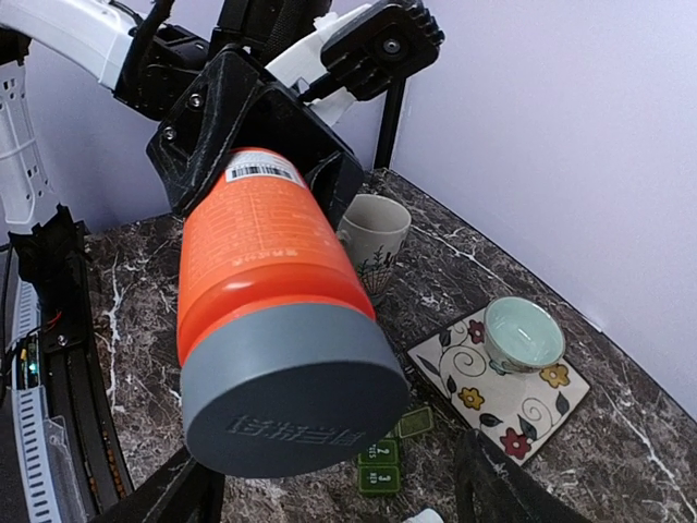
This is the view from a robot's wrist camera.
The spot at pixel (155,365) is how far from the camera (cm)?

Depth: 40.2 cm.

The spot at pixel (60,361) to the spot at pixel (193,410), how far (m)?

It's about 0.458 m.

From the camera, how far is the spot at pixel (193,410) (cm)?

Estimated at 6.4 cm.

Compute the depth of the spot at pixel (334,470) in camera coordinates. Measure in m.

0.340 m, roughly.

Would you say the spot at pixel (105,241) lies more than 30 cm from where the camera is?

Yes.

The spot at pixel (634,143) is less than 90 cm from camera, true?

Yes.

